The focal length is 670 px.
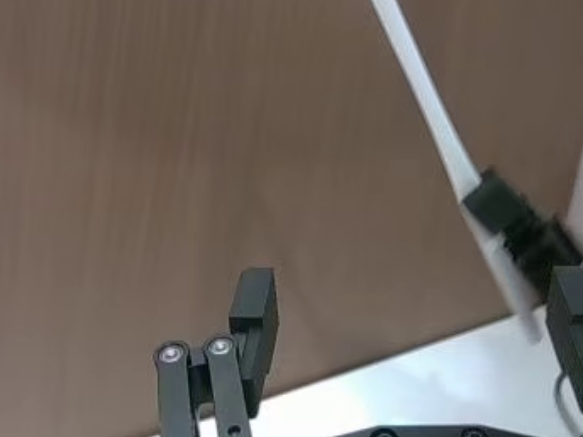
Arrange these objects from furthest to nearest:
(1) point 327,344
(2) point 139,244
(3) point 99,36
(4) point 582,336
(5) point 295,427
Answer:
1. (1) point 327,344
2. (5) point 295,427
3. (2) point 139,244
4. (3) point 99,36
5. (4) point 582,336

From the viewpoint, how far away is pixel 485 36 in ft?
1.912

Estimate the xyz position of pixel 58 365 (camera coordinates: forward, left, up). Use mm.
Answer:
(437, 138, -87)

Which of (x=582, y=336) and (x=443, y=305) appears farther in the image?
(x=443, y=305)

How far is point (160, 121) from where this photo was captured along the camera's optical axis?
0.413 metres

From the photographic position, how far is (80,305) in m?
0.429

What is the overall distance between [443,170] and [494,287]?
0.221 metres

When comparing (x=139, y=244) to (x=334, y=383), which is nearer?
(x=139, y=244)

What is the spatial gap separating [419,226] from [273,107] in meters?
0.225

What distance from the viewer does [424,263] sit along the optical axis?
653 millimetres

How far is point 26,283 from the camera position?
15.86 inches

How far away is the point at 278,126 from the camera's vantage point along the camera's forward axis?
471 millimetres

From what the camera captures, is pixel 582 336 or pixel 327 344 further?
pixel 327 344

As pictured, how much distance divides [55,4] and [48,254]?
14.0cm

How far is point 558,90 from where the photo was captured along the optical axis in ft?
2.292

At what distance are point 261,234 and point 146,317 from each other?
0.316 feet

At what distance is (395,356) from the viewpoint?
0.682 meters

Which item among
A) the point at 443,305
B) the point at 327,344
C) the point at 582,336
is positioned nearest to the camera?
the point at 582,336

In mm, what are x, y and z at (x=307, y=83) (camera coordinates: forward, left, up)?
(471, -12, 95)

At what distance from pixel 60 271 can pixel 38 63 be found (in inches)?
4.83

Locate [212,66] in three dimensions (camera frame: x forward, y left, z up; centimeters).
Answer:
(42.0, 4.8, 9.4)

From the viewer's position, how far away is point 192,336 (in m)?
0.494

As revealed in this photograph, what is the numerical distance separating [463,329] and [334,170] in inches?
13.03
